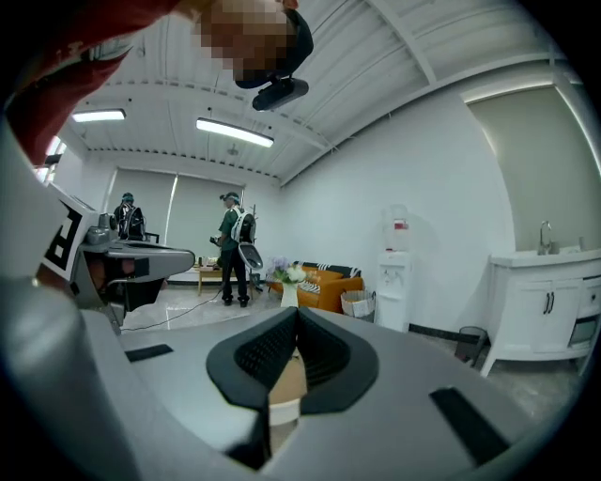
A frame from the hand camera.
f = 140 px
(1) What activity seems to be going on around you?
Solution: Possibly people preparing or testing hand-held gripper equipment.
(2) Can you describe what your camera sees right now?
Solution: I see a bright room with white walls and a white ceiling, viewed through a fisheye lens with dark gripper jaws in the foreground. Two people wearing caps stand toward the back left, near an orange sofa and a vase of flowers. On the right there are a water dispenser and a white cabinet with a sink and faucet.
(3) Roughly how far is the spot at pixel [424, 170] from the orange sofa at [325, 283] in the actual scene? [m]
Solution: 1.64
(4) Give the depth of the spot at pixel [258, 137] relative to the camera. [m]
Solution: 1.88
(5) How far does the camera sit from the orange sofa at [325, 283]? [m]
Solution: 1.41
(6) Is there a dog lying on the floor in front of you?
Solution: No, no dog is visible.
